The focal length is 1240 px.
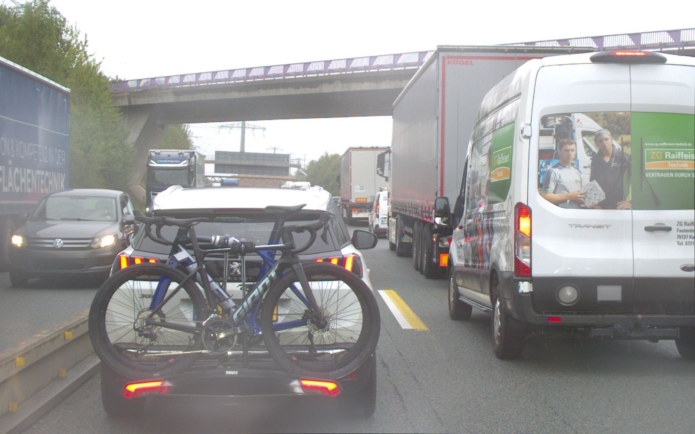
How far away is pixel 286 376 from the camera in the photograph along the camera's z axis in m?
6.93

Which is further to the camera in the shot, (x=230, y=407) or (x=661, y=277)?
(x=661, y=277)

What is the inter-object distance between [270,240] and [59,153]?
21.1 m

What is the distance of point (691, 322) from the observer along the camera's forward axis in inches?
408

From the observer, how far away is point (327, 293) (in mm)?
7363

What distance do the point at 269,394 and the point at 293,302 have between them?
2.41 ft

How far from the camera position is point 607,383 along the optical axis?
33.9 ft

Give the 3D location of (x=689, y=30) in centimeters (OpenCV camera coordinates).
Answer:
(1656, -874, 5978)

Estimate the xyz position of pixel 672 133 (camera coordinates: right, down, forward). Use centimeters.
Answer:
(275, -66, 1041)

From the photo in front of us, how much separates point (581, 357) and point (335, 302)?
354 cm

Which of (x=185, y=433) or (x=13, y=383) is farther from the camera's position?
(x=13, y=383)

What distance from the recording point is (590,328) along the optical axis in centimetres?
1032

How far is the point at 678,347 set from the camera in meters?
10.4

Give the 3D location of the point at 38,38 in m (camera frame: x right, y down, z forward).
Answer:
(-15.20, -8.57, 61.49)

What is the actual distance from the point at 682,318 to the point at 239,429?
4.95 m

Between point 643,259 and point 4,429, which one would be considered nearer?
point 4,429

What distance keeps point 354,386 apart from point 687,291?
4491 millimetres

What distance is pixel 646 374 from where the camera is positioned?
1067 cm

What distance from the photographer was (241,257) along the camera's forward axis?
697 centimetres

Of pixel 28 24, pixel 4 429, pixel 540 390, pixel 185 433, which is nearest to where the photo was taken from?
pixel 185 433

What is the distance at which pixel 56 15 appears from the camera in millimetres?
61462

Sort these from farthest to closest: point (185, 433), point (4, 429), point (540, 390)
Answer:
point (540, 390) > point (4, 429) > point (185, 433)

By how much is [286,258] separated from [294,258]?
7 centimetres
